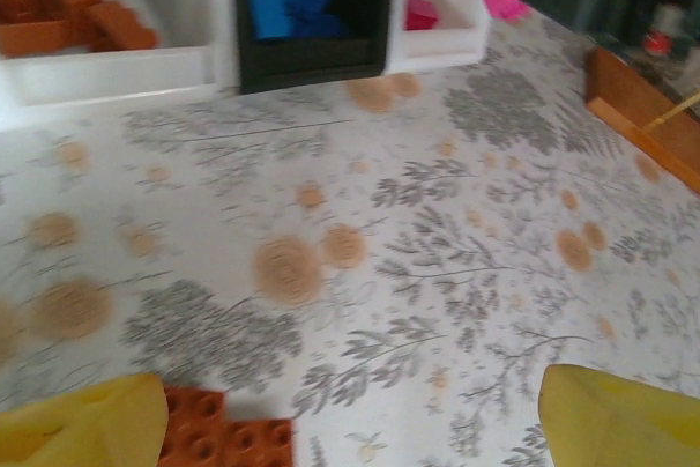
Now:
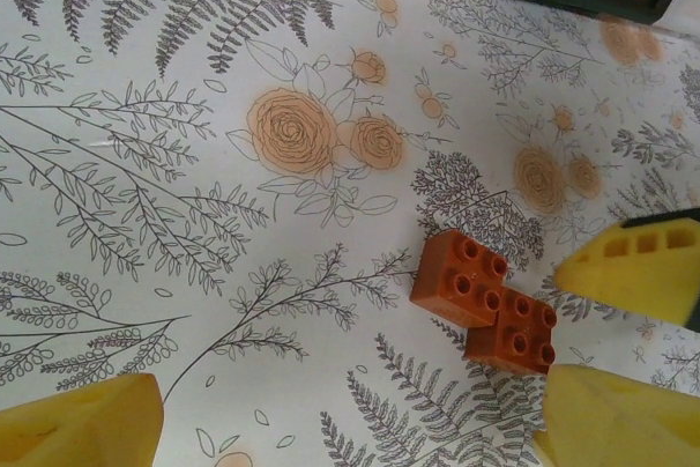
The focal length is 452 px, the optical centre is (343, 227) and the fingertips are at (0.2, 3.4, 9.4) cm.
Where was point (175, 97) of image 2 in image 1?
out of view
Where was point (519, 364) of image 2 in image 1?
out of view
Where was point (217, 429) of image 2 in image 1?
out of view
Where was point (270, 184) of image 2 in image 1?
out of view
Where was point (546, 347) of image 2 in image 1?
out of view
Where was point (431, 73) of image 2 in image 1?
[136, 207]
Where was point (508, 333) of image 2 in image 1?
out of view
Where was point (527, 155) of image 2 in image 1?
[268, 250]
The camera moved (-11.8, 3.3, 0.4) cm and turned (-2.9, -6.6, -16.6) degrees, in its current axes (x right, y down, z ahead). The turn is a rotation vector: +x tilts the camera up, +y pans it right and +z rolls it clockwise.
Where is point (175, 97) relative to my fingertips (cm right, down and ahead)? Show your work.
Match in image 1: out of view, so can't triangulate
Estimated depth ~ 17.2 cm
Right of the camera = (x - centre x) * depth / focal length = (175 - 343) * 17.2 / 452 = -6.4 cm
Down from the camera = (y - centre y) * depth / focal length = (97 - 227) * 17.2 / 452 = -4.9 cm
From the fingertips = (right, down, depth) - fingertips = (-6.4, -4.9, 17.2) - (0.2, 3.4, 9.4) = (-6.6, -8.3, 7.8) cm
Is that point where the fingertips would close? no
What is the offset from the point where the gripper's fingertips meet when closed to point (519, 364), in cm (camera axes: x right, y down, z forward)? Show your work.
Match in image 1: out of view, so can't triangulate
Estimated depth ~ 18.8 cm
Right of the camera = (x - centre x) * depth / focal length = (519 - 343) * 18.8 / 452 = 7.3 cm
Down from the camera = (y - centre y) * depth / focal length = (364 - 227) * 18.8 / 452 = 5.7 cm
From the fingertips = (right, down, depth) - fingertips = (7.3, 5.7, 18.8) - (0.2, 3.4, 9.4) = (7.1, 2.3, 9.4) cm
Is that point where the fingertips would close? no
